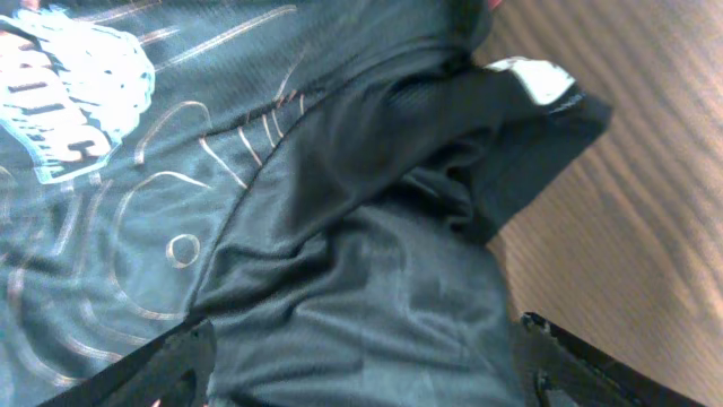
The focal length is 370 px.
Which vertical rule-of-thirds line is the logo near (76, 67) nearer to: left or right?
left

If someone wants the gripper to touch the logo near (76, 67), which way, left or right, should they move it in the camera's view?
left

